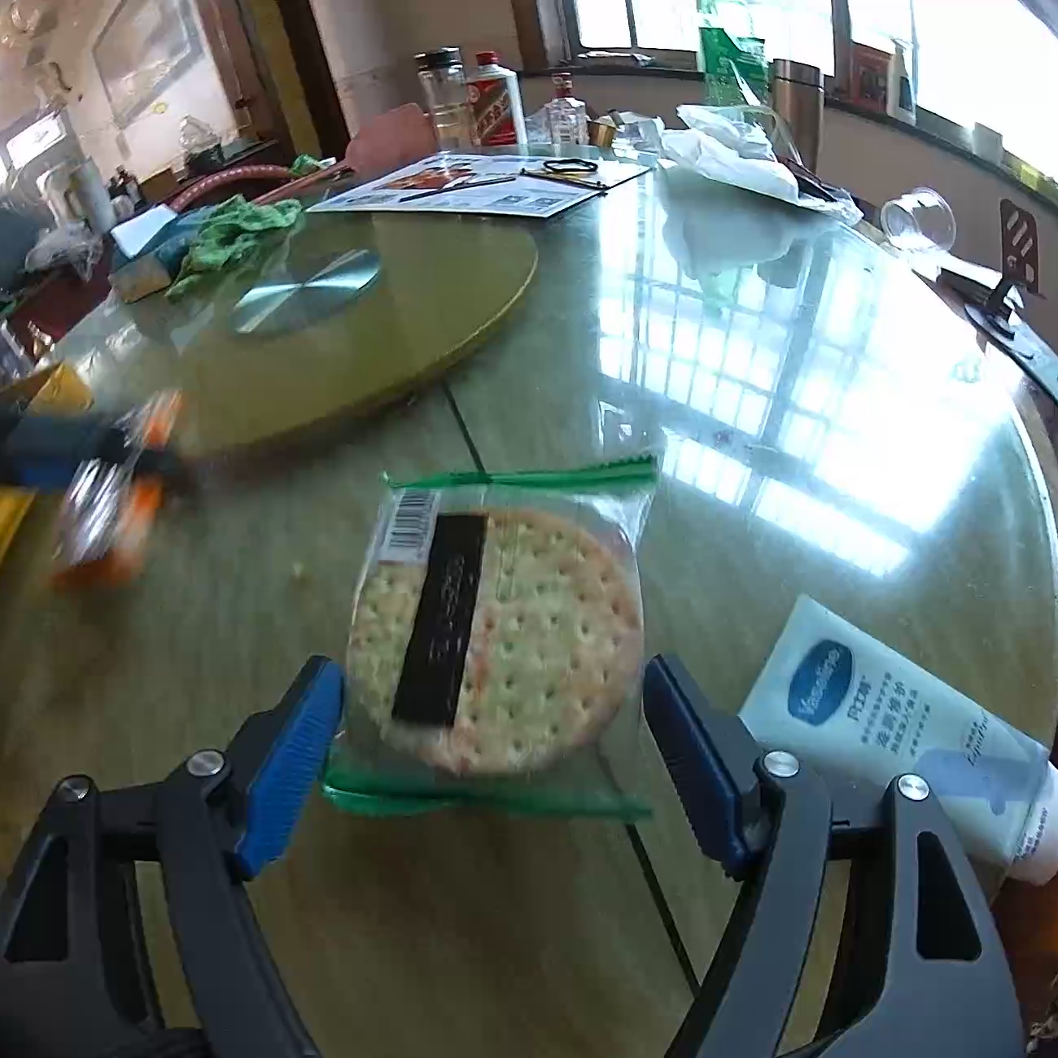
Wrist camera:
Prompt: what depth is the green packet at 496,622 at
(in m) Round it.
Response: 0.11 meters.

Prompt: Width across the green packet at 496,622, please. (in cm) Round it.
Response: 7 centimeters.

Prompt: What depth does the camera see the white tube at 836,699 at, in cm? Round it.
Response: 12 centimeters.

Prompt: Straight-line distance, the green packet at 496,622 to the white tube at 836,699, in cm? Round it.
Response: 11 centimeters.

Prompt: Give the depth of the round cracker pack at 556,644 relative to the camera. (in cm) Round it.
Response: 10 centimeters.

